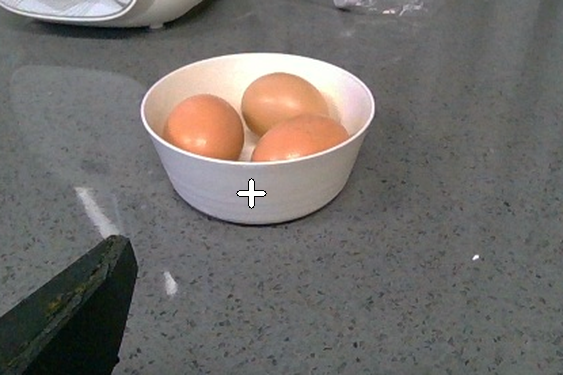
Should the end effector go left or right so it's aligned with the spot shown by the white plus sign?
Left

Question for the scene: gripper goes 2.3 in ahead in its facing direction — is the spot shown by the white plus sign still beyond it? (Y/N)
Y

